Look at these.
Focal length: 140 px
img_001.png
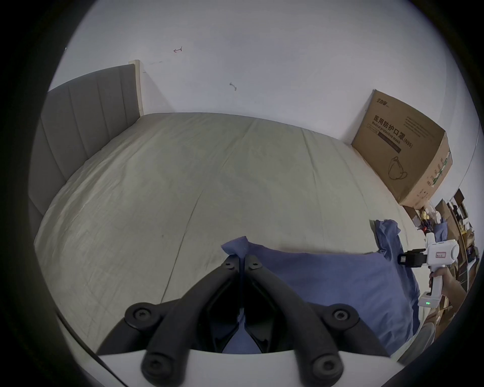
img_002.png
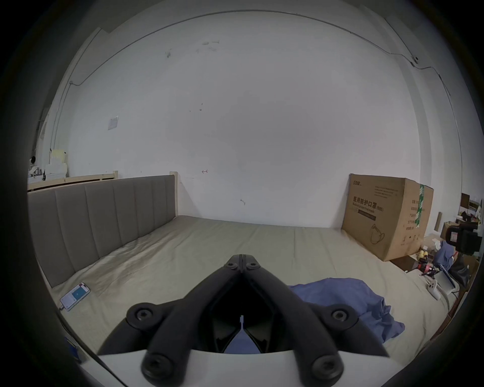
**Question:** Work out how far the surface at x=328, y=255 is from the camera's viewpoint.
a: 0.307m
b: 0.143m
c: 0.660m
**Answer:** c

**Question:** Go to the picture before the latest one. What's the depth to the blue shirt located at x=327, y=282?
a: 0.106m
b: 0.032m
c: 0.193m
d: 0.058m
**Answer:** c

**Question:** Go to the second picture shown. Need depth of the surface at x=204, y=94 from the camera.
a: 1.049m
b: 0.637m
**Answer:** a

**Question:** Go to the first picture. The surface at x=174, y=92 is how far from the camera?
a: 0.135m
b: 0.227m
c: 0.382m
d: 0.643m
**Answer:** d

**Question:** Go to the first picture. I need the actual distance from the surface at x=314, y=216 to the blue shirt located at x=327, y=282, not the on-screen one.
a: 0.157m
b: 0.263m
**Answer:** a

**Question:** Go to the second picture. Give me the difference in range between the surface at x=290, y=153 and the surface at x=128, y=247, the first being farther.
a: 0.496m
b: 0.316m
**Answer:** a

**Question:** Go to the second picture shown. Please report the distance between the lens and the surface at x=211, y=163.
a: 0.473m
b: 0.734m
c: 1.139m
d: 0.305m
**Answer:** c

